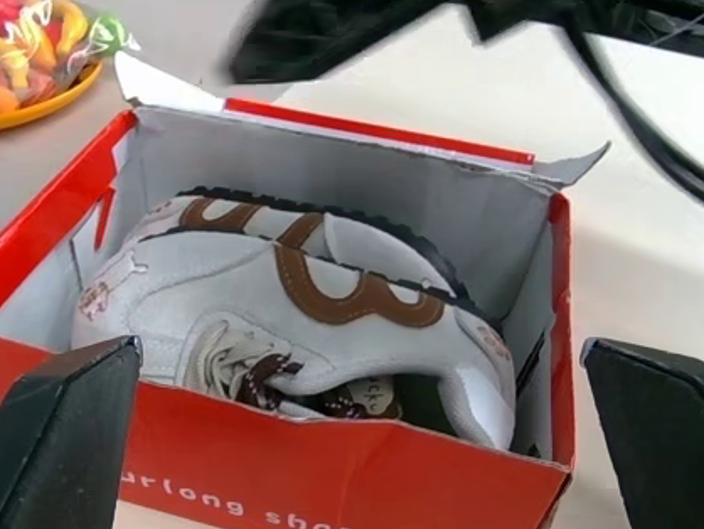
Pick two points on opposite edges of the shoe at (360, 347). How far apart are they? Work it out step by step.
True size ~ 14.8 cm
Edge pixels: (95, 282), (515, 385)
Apparent size = sqrt((515 - 95)**2 + (385 - 282)**2) = 432 px
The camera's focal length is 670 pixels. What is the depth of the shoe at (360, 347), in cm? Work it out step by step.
Depth = focal length * true size / apparent size = 670 * 14.8 / 432 = 23.0 cm
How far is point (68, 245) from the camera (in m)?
0.272
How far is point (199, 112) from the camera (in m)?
0.292
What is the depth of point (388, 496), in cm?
20.1
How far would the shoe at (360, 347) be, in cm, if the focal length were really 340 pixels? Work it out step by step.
Depth = focal length * true size / apparent size = 340 * 14.8 / 432 = 11.6 cm
